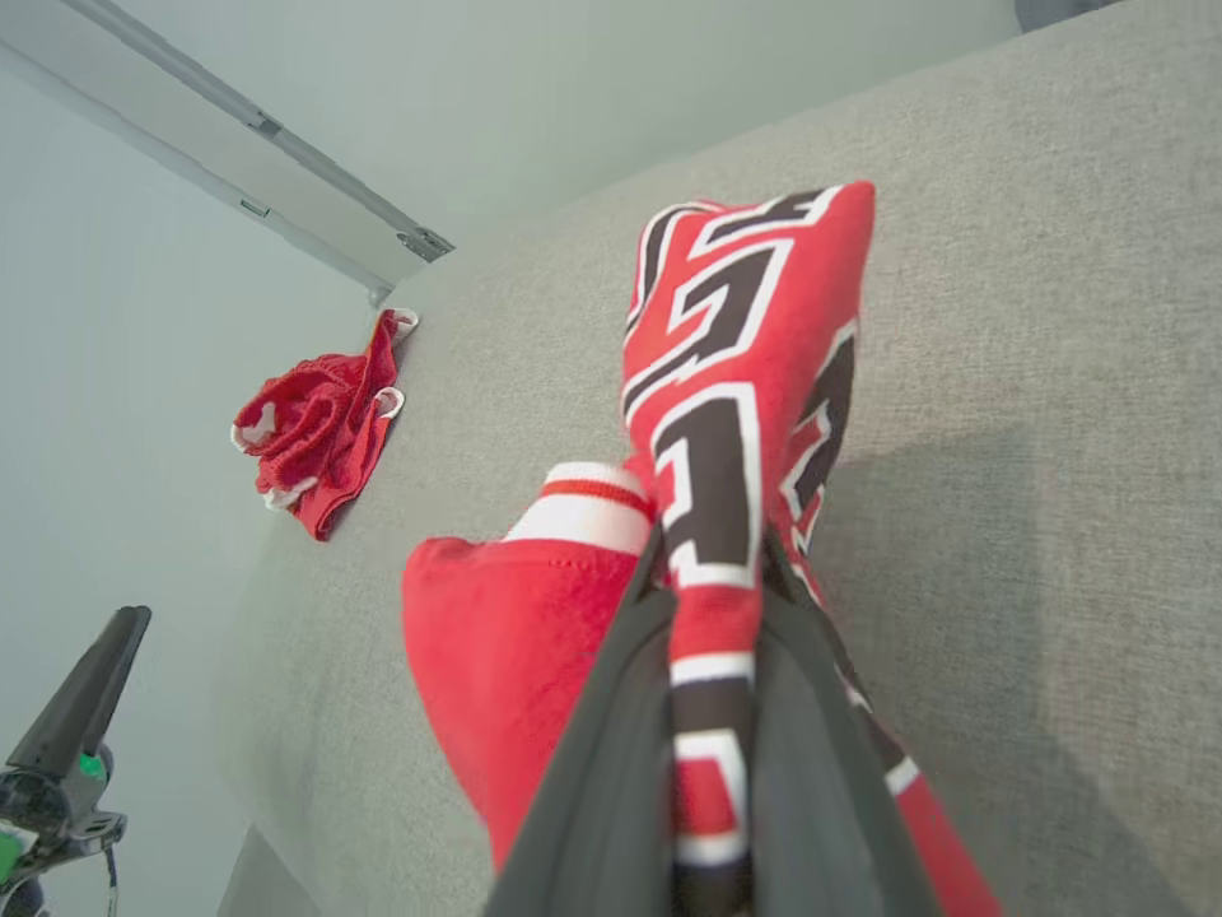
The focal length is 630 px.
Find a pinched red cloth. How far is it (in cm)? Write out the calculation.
Position in the image: (315, 418)
Opposite edges: (264, 502), (400, 309)
Size in pixels = sqrt((400 - 264)**2 + (502 - 309)**2) = 236 px
Real size ~ 18.5 cm
Distance = focal length * real size / size in pixels = 630 * 18.5 / 236 = 49.4 cm
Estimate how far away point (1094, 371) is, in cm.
17.8
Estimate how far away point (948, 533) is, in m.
0.183
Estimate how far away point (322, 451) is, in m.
0.473
